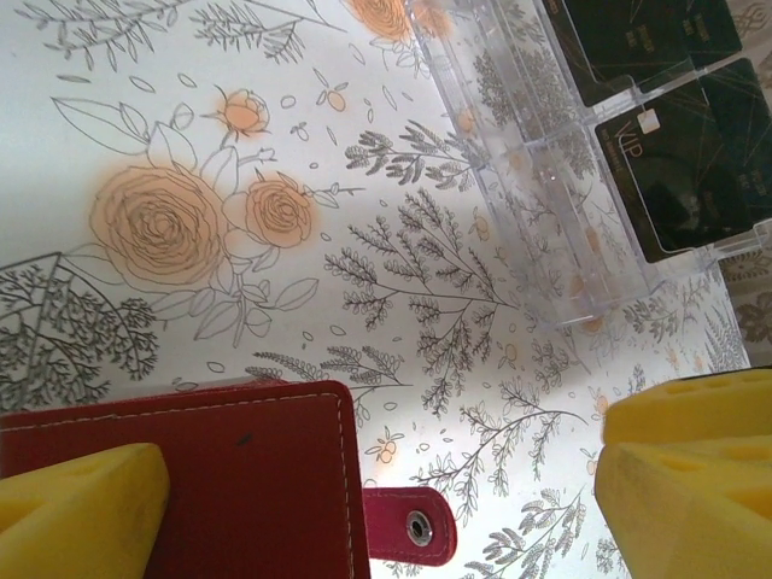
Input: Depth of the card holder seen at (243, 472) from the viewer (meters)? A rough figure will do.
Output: 0.10 m
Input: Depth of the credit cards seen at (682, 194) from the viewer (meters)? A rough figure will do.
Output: 0.26 m
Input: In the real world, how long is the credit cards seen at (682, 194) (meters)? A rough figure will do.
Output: 0.08 m
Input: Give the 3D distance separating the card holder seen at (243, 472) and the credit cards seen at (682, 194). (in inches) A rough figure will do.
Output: 10 in
